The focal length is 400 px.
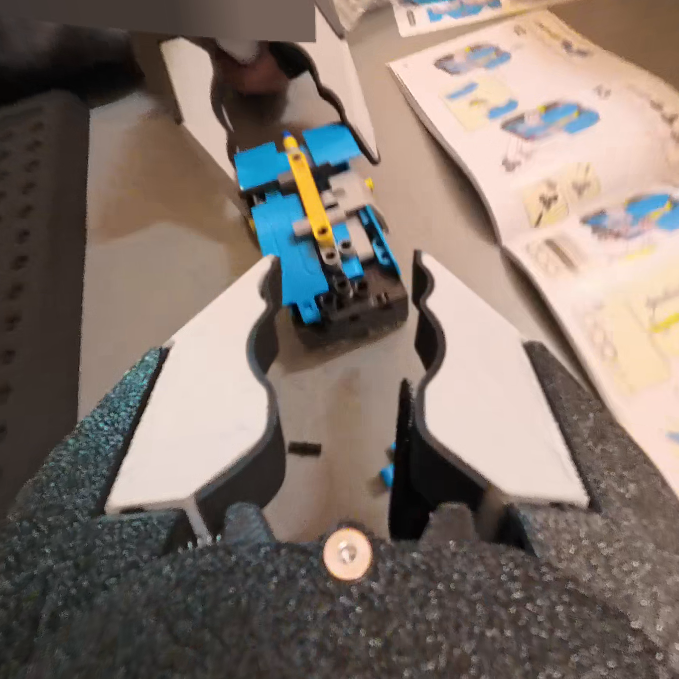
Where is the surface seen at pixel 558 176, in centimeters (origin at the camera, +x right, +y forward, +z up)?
(12.4, 21.3, 9.3)

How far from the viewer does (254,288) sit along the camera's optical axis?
0.366 ft

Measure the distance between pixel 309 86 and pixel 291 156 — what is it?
0.502 feet

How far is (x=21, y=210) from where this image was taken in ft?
0.89

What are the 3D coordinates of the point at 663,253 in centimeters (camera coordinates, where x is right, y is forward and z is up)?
(16.3, 19.1, 4.4)

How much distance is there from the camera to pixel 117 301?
0.846ft

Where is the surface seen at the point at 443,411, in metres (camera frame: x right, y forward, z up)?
(0.020, 0.077, -0.013)

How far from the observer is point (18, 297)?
0.25 m

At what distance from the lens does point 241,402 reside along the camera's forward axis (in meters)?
0.08

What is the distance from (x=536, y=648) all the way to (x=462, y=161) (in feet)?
0.77

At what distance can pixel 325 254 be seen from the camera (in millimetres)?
176

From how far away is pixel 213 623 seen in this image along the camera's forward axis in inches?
1.97

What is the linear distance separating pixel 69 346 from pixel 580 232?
29.7 centimetres

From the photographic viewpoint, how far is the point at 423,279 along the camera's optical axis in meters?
0.12

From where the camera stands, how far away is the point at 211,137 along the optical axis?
0.21 meters
